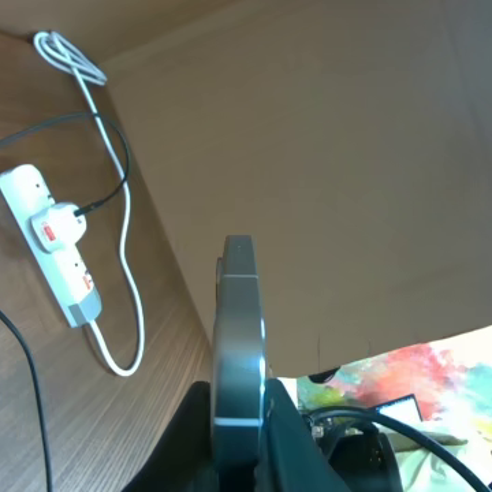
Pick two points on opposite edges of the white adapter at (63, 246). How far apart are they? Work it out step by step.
Actual span ≈ 20.1 cm
Endpoints: (23, 165), (97, 314)
Apparent span = √((97 - 23)² + (314 - 165)²) = 166 px
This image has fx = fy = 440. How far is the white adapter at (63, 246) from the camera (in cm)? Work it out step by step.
Distance = focal length · actual span / apparent span = 440 · 20.1 / 166 = 53.3 cm
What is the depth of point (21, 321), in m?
0.466
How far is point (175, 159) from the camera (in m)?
0.894
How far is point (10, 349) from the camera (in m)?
0.440
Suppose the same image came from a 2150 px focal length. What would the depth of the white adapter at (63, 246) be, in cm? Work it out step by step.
Distance = focal length · actual span / apparent span = 2150 · 20.1 / 166 = 260.3 cm
